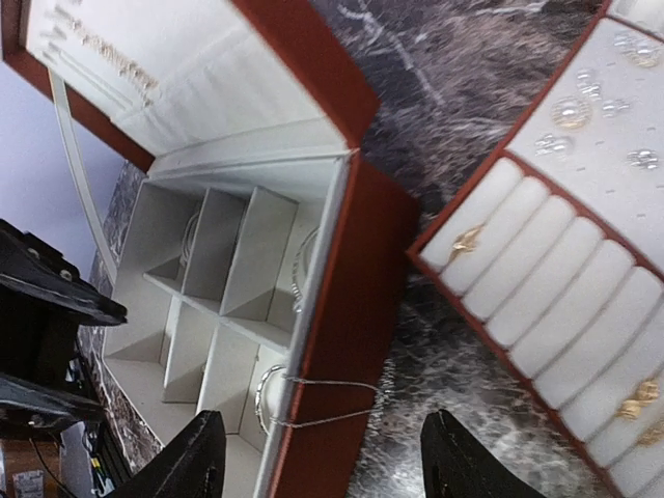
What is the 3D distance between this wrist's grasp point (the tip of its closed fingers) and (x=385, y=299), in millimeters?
76

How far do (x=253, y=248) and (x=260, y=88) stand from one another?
9.5cm

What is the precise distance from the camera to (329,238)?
0.130 metres

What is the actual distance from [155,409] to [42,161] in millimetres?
558

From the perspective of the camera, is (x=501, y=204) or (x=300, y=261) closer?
(x=501, y=204)

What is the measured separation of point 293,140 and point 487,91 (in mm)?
106

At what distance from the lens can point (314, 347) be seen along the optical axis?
12.7cm

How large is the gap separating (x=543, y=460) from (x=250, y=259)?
0.601ft

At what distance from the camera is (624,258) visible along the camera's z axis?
0.299 ft

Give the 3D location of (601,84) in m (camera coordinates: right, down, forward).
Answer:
(0.114, -0.067, 0.103)

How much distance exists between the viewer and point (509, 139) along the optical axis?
12.8cm

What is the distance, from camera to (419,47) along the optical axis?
19.7 cm

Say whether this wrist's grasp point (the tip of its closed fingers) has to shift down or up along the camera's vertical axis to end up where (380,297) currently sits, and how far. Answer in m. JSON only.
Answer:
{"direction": "up", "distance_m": 0.031}

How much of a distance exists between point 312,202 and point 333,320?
0.099 meters

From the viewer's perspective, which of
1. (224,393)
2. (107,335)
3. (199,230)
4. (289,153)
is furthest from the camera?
(107,335)

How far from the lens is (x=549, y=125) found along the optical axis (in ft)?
0.384

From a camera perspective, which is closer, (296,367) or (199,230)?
(296,367)

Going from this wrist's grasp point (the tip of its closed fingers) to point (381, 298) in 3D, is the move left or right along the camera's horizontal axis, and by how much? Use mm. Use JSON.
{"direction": "right", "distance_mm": 26}

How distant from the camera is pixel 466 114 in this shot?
0.550ft

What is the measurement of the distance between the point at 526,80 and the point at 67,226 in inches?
28.07

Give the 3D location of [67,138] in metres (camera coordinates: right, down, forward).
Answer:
(-0.199, -0.087, 0.220)

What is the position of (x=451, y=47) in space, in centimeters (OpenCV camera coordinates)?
(7.8, -12.2, 18.1)

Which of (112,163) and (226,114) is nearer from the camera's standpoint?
(226,114)

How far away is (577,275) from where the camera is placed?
0.336 feet

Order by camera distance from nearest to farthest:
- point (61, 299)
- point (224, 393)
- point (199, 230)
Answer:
point (61, 299) → point (224, 393) → point (199, 230)

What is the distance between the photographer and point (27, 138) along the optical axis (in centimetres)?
46.5

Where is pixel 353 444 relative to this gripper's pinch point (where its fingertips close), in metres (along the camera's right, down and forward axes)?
(0.015, 0.043, 0.063)
